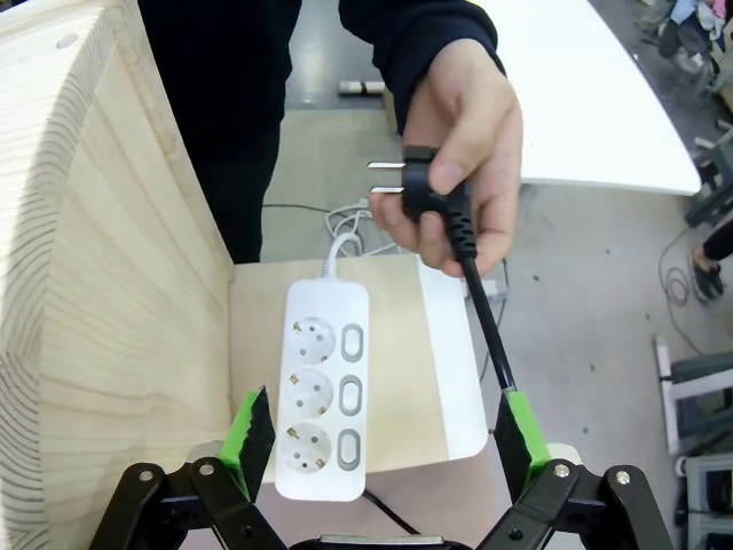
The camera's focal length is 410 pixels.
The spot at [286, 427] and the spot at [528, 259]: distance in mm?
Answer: ~1407 mm
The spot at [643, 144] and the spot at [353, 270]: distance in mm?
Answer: ~611 mm
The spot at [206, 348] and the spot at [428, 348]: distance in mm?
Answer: ~192 mm
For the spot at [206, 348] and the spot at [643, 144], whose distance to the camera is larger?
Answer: the spot at [643, 144]
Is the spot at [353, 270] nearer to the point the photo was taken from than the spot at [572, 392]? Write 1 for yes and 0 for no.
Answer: 1
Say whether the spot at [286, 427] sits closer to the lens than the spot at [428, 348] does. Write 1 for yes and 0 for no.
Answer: 1
